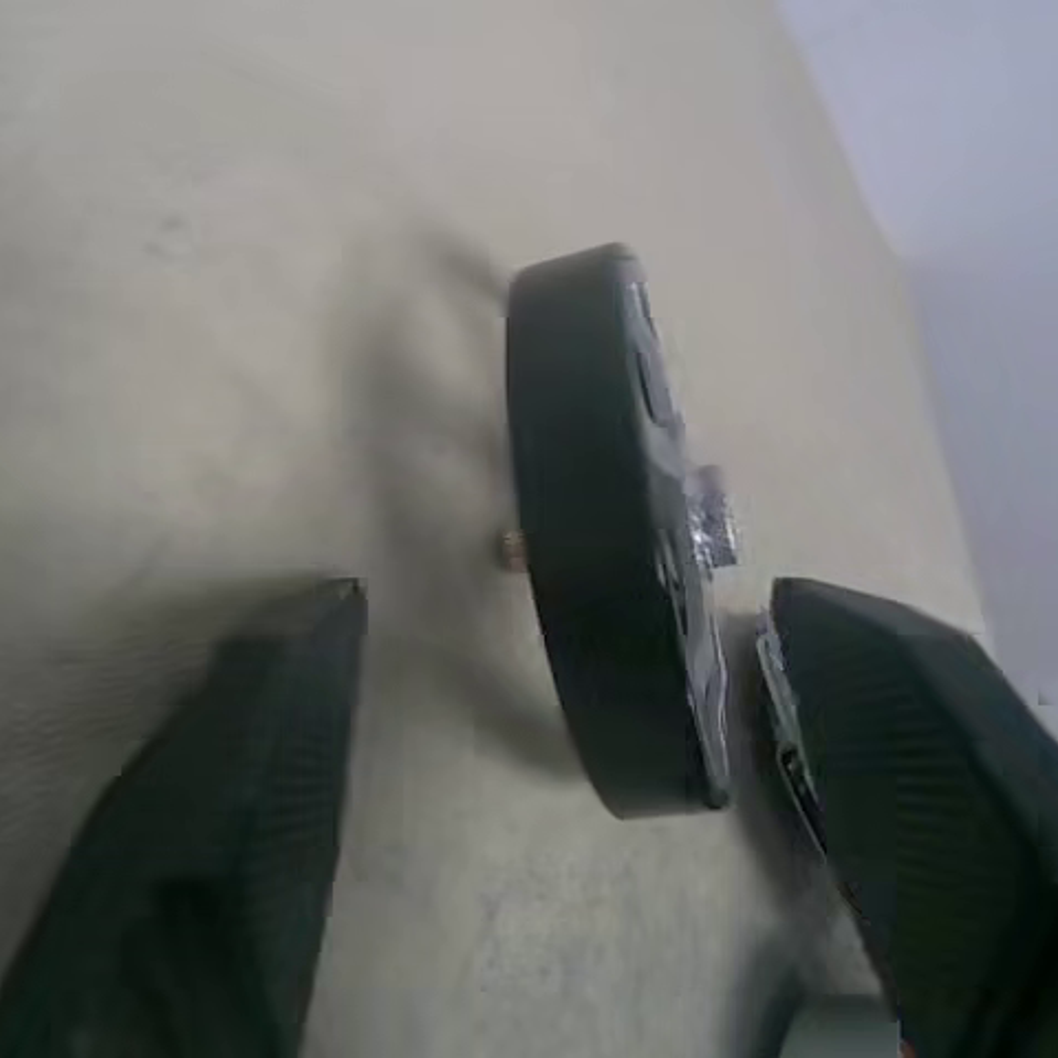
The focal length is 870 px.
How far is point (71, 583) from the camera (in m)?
0.078
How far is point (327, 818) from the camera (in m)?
0.086
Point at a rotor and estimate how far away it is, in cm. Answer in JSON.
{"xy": [618, 532], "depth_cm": 9.2}
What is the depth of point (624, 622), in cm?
9.2
